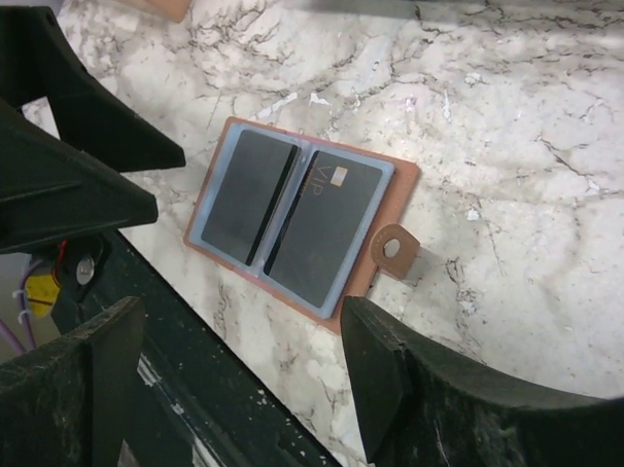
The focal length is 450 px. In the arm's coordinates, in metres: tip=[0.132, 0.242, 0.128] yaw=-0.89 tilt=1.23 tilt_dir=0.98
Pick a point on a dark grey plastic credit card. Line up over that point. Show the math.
Dark grey plastic credit card: pixel (262, 159)
Where the gripper would land: (392, 324)
Error right in the image: about -0.078 m
Error up in the image: about 0.116 m
Image right, in the arm's axes = (cos(yaw), sin(yaw)) = (cos(-0.89), sin(-0.89)) = (0.629, -0.777)
Image up, in the arm's axes = (-sin(yaw), cos(yaw)) = (0.777, 0.629)
Move = error right * image right + error up * image up = -0.078 * (0.629, -0.777) + 0.116 * (0.777, 0.629) = (0.041, 0.134) m
Goal = tip + move = (0.132, 0.242) + (0.041, 0.134) = (0.173, 0.376) m
Length of the move = sqrt(0.041^2 + 0.134^2) = 0.140 m
Lined up before the move (within 0.02 m)? 0.140 >= 0.02, so no
